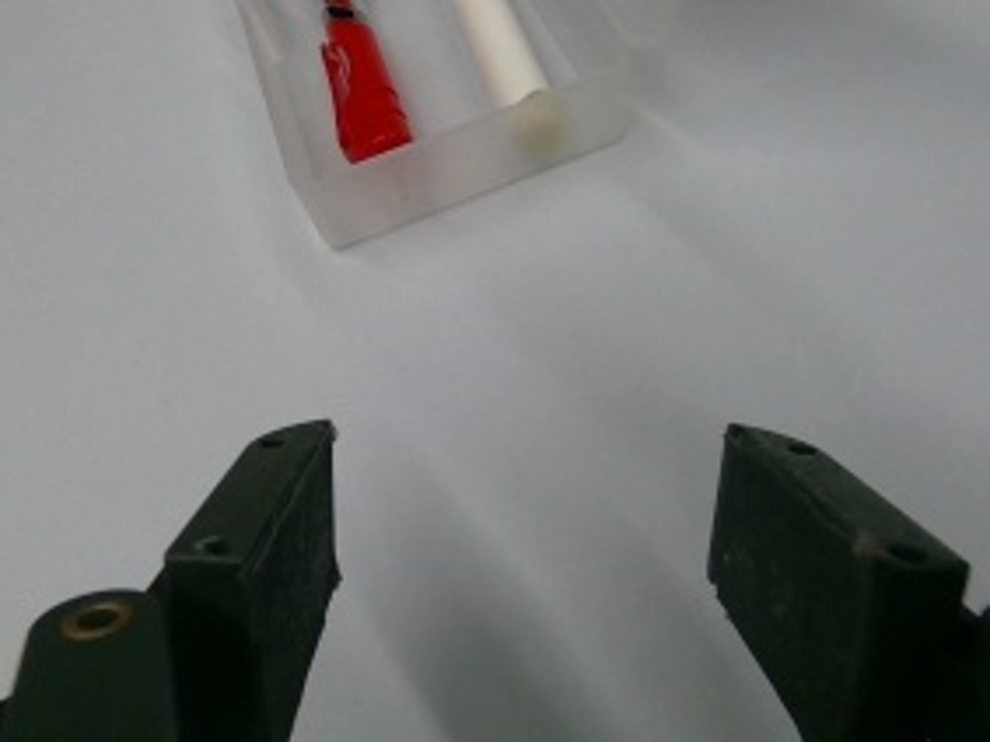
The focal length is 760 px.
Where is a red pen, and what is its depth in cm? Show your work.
Location: (362, 85)
Edge pixels: (331, 86), (387, 67)
Size in the image = √((387 − 331)² + (86 − 67)²) = 59 px
Physical size ≈ 1.4 cm
Distance from the camera = focal length × physical size / size in the image = 760 × 1.4 / 59 = 18.0 cm
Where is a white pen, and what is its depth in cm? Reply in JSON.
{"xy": [498, 54], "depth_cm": 16.8}
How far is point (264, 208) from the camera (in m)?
0.18
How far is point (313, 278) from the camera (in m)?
0.16
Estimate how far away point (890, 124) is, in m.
0.15
